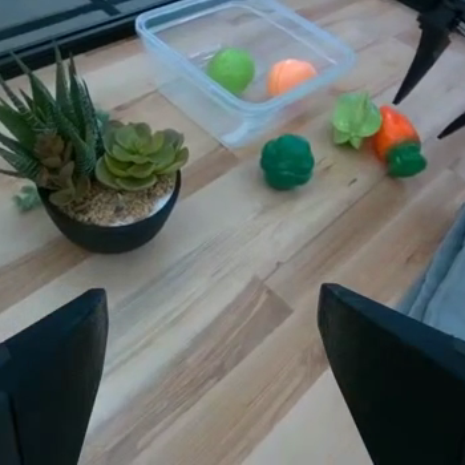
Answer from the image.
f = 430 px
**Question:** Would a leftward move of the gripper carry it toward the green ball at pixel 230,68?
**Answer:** no

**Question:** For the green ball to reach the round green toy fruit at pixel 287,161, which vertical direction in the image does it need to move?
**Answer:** down

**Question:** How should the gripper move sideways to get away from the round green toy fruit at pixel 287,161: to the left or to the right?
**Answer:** left

